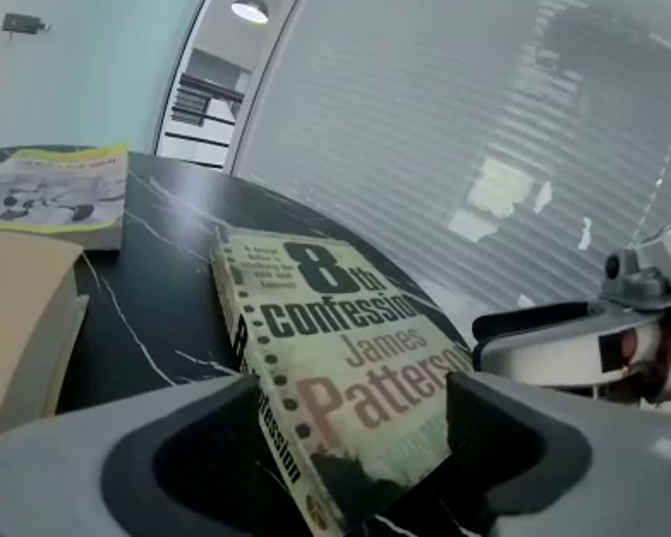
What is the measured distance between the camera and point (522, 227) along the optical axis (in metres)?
0.356

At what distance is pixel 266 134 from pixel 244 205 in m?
0.367

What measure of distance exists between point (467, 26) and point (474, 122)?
207mm

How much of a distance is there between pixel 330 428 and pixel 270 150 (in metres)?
0.696

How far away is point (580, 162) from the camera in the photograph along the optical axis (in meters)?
0.284

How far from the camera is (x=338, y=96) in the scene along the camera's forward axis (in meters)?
0.519

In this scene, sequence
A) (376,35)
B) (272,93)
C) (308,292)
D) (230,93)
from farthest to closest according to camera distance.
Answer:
(230,93)
(272,93)
(376,35)
(308,292)

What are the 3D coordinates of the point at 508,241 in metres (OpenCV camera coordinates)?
(0.285, -0.044, 0.372)

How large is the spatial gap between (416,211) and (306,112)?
0.376 metres

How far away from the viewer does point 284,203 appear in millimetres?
498

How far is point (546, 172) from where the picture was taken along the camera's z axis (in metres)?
0.320

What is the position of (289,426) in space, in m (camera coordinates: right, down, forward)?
(-0.022, 0.073, 0.111)

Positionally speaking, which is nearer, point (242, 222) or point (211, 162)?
point (242, 222)

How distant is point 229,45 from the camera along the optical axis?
228.1 centimetres

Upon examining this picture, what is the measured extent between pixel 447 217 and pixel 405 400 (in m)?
0.367

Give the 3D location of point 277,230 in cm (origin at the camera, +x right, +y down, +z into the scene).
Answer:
(-8.5, -5.4, 37.1)

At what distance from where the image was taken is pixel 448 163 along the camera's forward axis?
1.351 feet

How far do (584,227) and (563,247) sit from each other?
1.87 inches

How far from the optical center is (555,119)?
29.5 centimetres

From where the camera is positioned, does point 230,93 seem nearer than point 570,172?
No

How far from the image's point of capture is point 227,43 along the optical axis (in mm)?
2278

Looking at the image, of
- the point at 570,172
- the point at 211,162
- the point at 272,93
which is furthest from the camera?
the point at 211,162
